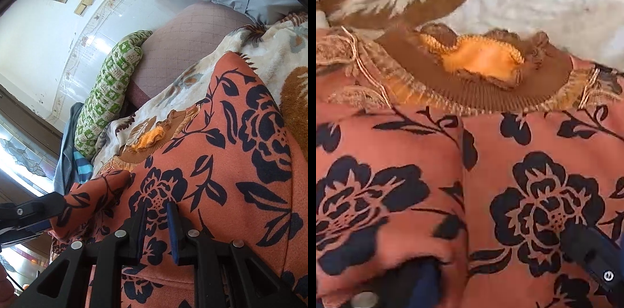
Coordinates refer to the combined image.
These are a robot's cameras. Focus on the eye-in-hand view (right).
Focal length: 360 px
<question>Find the depth of point x=517, y=254.
(a) 10.9 cm
(b) 19.9 cm</question>
<answer>b</answer>
<question>Is point x=324, y=122 nearer the camera than point x=489, y=65 is?
(a) No
(b) Yes</question>
<answer>b</answer>
<question>the depth at the orange floral garment seen at x=569, y=160?
(a) 9.7 cm
(b) 6.3 cm
(c) 14.8 cm
(d) 22.7 cm</question>
<answer>d</answer>
<question>depth check: point x=533, y=45 vs point x=568, y=156, which is farther
(a) point x=568, y=156
(b) point x=533, y=45</question>
<answer>b</answer>
<question>From the camera's point of view, is point x=571, y=131 more than 13 cm away?
(a) No
(b) Yes</question>
<answer>b</answer>
<question>What is the depth value of point x=327, y=106?
(a) 14.4 cm
(b) 42.9 cm
(c) 20.8 cm
(d) 29.8 cm</question>
<answer>c</answer>
<question>How far off is the orange floral garment seen at x=569, y=160 from point x=571, y=131?
(a) 4.3 cm
(b) 2.4 cm
(c) 7.8 cm
(d) 1.3 cm</question>
<answer>b</answer>
